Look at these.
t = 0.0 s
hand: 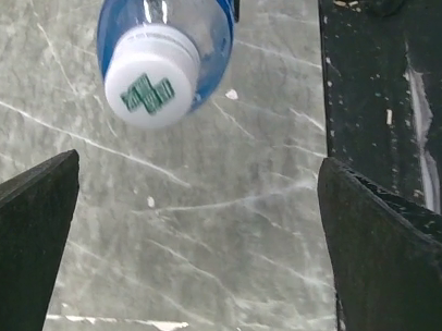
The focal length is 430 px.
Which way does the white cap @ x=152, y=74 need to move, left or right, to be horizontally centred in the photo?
right
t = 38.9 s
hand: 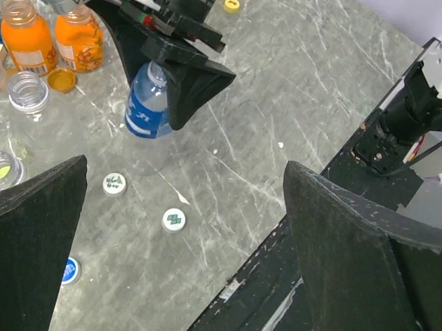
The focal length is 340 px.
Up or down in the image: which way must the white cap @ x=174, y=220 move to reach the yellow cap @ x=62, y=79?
up
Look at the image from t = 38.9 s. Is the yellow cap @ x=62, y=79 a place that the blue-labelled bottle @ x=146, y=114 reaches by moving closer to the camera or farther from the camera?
farther
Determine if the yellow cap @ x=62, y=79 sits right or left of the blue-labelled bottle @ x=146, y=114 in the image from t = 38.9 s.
left
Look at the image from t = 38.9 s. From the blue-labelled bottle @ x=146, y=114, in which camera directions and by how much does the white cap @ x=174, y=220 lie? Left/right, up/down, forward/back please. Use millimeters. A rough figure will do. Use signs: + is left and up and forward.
(-20, -133, 99)
